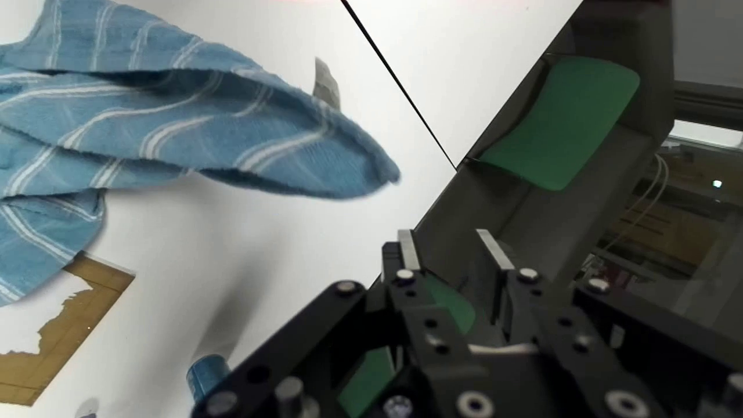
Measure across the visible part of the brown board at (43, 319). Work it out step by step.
True size: about 9.2 cm
Edges: (22, 302), (78, 348)
Apparent size = sqrt((78 - 22)^2 + (348 - 302)^2) = 72 px
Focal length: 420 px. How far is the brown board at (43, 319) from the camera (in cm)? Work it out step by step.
Distance = focal length * true size / apparent size = 420 * 9.2 / 72 = 53.7 cm
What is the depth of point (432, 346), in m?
0.092
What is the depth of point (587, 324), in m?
0.100
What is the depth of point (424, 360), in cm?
8.8
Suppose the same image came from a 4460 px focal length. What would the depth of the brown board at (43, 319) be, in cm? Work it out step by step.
Distance = focal length * true size / apparent size = 4460 * 9.2 / 72 = 569.9 cm
